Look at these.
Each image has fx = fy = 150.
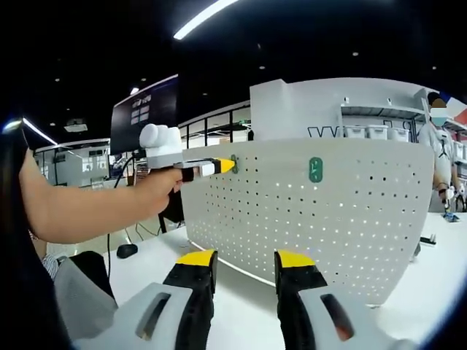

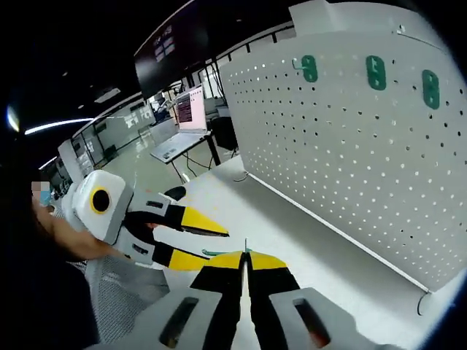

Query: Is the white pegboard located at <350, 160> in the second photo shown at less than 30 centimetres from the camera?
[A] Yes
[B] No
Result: A
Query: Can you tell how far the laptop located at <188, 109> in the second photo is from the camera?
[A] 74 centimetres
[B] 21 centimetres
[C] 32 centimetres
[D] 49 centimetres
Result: A
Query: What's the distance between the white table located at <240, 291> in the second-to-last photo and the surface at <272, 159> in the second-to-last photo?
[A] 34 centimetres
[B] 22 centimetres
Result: A
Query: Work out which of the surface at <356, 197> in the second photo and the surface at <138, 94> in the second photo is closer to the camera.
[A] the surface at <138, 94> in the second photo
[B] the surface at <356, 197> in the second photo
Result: B
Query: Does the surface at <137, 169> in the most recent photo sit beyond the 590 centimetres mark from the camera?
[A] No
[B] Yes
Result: A
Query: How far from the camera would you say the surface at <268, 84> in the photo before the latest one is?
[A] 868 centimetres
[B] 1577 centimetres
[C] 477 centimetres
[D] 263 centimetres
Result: D
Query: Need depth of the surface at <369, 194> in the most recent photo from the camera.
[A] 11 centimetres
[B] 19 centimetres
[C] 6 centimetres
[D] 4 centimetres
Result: B
